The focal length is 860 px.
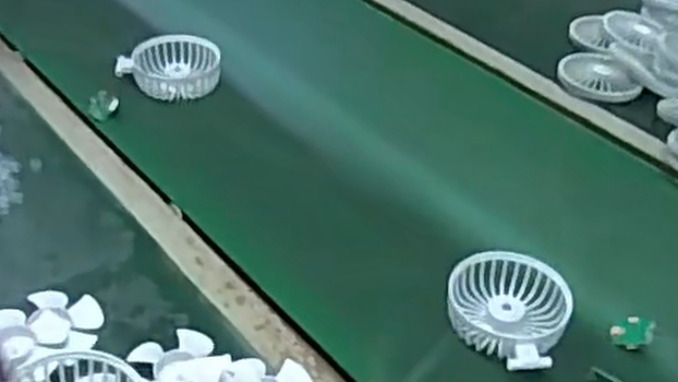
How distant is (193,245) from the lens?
70.3cm

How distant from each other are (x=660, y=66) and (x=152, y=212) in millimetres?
572

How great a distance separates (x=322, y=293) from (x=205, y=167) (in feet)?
0.56

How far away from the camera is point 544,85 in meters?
0.95

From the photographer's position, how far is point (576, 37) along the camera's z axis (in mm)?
1040

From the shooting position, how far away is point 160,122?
0.87 m

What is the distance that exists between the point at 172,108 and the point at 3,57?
0.21m

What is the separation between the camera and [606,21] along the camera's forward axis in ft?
3.42

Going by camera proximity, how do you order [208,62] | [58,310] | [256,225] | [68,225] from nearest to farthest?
[58,310] < [68,225] < [256,225] < [208,62]

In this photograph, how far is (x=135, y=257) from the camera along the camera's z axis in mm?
686

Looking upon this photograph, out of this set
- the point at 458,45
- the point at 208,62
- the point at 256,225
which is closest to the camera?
the point at 256,225

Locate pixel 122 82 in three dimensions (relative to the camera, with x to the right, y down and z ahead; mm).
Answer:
(-225, -112, 889)

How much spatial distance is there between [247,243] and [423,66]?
12.95 inches

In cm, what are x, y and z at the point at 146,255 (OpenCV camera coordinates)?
(-15.6, 5.3, 68.8)

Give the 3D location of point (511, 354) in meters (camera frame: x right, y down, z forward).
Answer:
(0.121, 0.115, 0.601)

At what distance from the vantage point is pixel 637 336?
63.8cm

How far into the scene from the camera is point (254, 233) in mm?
833

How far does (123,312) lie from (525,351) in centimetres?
29.5

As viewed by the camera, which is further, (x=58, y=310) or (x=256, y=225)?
(x=256, y=225)

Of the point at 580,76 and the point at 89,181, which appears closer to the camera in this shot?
the point at 89,181

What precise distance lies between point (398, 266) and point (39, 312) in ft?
1.10

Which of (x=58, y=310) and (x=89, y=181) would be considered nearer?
(x=58, y=310)

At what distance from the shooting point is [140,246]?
697 millimetres
